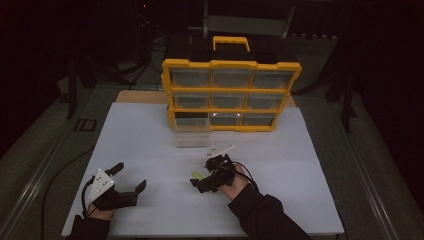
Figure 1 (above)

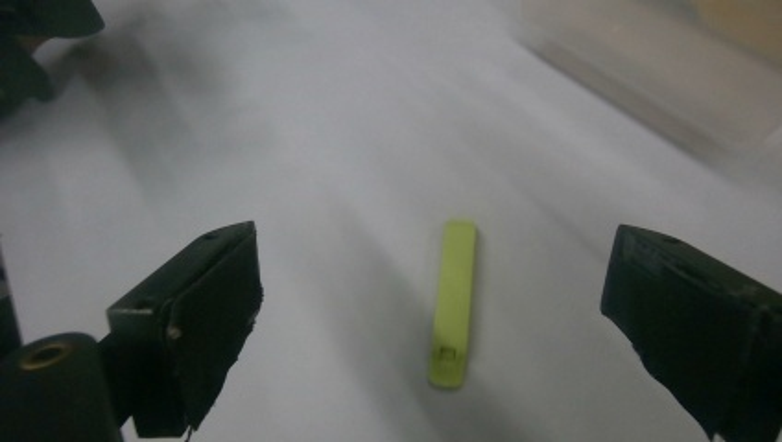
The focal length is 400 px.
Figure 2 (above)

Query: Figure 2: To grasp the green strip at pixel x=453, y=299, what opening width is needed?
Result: 0.014 m.
